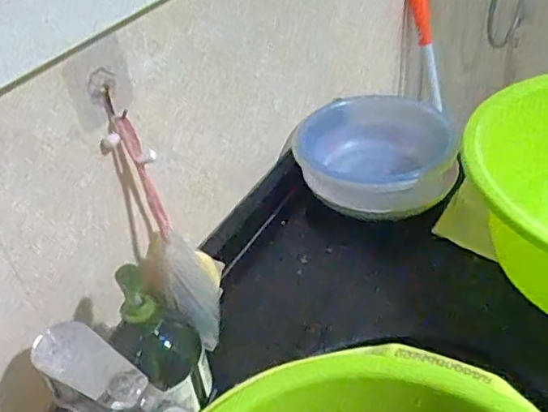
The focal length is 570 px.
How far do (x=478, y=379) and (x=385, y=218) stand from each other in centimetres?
22.1

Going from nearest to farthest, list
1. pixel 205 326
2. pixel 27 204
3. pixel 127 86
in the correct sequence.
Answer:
pixel 27 204 → pixel 127 86 → pixel 205 326

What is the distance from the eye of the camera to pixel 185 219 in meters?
0.60

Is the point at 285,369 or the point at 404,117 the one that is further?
the point at 404,117

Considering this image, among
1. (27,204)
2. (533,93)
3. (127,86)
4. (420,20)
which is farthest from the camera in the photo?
(420,20)

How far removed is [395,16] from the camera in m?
1.04

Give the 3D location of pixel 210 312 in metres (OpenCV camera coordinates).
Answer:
(-0.060, 0.101, 0.537)

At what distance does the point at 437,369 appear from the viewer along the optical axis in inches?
20.37

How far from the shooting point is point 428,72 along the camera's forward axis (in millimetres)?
1126

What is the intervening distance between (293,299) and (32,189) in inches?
12.78

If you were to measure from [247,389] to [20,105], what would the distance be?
0.32m

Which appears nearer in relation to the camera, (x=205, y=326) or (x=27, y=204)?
(x=27, y=204)

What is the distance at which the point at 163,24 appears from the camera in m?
0.49

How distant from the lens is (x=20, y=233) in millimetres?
419

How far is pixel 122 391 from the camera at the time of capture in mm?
370

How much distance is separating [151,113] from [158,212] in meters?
0.09

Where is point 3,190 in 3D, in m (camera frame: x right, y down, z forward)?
(-0.189, -0.011, 0.397)

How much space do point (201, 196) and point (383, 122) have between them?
312 millimetres

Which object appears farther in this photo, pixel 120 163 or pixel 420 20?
pixel 420 20

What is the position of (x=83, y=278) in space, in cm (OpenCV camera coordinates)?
(-16.5, 6.3, 49.4)

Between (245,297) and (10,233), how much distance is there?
0.30m

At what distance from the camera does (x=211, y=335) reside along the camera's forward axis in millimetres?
536

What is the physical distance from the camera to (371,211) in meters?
0.67
